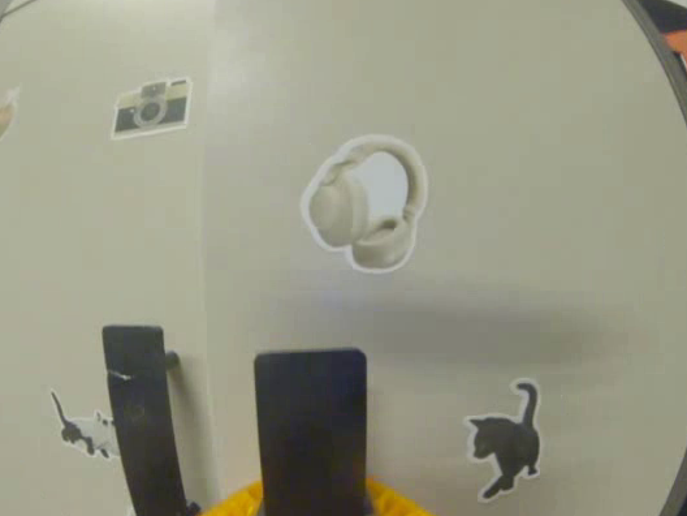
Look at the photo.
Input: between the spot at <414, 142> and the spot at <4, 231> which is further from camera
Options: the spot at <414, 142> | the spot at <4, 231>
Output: the spot at <4, 231>
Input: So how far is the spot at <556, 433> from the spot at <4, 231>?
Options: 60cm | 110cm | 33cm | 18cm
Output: 33cm
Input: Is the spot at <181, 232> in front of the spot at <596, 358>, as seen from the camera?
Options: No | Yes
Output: No
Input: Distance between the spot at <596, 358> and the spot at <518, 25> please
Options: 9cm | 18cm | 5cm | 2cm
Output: 18cm
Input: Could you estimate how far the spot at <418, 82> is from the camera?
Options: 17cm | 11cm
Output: 17cm
